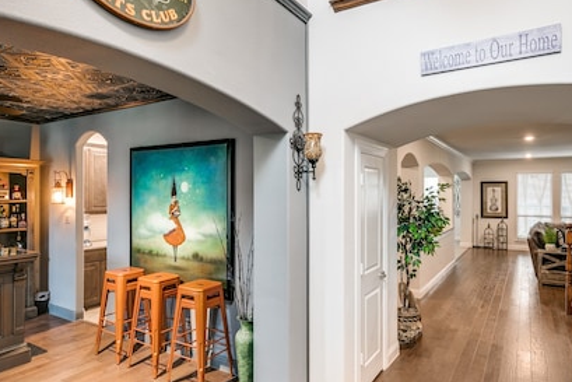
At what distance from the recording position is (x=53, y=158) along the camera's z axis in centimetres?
530

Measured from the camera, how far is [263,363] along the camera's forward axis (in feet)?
9.14

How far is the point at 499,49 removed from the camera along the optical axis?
2.17 m

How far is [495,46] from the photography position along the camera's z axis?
7.17ft

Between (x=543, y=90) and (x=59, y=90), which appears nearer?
(x=543, y=90)

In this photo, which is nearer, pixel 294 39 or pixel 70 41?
pixel 70 41

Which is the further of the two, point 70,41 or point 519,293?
point 519,293

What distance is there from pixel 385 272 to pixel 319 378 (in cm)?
114

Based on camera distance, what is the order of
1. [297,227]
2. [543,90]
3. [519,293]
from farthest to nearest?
[519,293] > [297,227] > [543,90]

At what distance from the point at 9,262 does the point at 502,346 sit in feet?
16.3

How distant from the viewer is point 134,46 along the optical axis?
1.66 metres

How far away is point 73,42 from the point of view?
1.51 metres

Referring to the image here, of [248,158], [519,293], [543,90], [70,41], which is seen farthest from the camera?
[519,293]

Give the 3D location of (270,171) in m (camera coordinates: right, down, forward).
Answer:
(-0.11, -0.14, 2.76)

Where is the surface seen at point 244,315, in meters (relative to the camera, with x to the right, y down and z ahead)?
(-0.35, 1.05, 3.25)

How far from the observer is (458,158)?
8994 millimetres

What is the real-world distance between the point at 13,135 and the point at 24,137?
0.44ft

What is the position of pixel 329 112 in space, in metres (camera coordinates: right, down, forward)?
(0.32, -0.57, 2.80)

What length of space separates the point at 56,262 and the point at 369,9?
16.5 ft

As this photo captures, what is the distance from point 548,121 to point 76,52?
3.13 meters

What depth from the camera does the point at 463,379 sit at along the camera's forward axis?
3.26m

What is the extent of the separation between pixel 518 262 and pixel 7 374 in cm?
956

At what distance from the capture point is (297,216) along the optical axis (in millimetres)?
2749
